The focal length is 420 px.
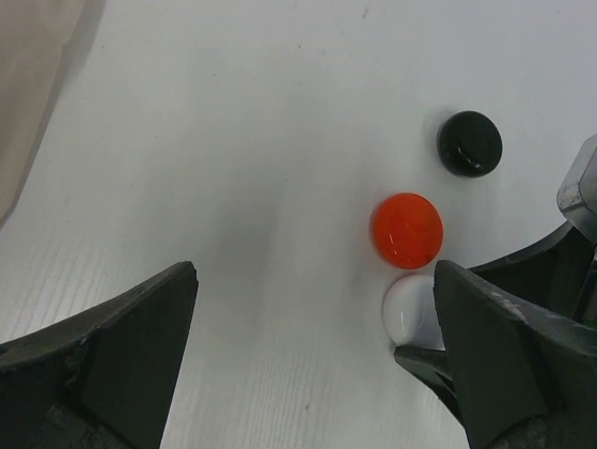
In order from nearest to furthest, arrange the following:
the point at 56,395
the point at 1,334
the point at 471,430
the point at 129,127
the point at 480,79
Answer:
the point at 56,395 < the point at 471,430 < the point at 1,334 < the point at 129,127 < the point at 480,79

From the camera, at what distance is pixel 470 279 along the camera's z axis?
0.120 m

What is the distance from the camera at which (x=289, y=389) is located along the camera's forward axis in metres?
0.236

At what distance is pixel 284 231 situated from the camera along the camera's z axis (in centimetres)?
25.0

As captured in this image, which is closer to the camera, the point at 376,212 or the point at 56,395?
the point at 56,395

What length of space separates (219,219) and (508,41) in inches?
11.49

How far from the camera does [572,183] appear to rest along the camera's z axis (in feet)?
0.438

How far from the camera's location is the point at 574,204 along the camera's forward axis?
0.129 metres

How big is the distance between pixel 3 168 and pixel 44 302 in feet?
0.215

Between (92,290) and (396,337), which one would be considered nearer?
(92,290)

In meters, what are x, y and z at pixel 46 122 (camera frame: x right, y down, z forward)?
(-0.130, -0.053, 0.218)

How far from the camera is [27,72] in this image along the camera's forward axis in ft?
0.618

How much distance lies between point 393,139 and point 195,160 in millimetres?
135

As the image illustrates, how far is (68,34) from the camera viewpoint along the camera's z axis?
0.688ft

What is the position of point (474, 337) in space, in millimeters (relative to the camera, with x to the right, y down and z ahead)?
(47, 30, 109)

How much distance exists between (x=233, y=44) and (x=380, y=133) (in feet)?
0.367

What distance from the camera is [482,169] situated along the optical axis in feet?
0.947

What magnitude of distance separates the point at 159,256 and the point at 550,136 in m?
0.323

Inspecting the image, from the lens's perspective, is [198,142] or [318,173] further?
[318,173]

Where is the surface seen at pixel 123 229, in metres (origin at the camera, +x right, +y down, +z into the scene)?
(-0.091, 0.002, 0.221)

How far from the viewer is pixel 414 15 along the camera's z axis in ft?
1.024

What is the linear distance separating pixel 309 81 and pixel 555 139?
0.738 ft

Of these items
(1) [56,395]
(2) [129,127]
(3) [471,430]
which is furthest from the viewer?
(2) [129,127]
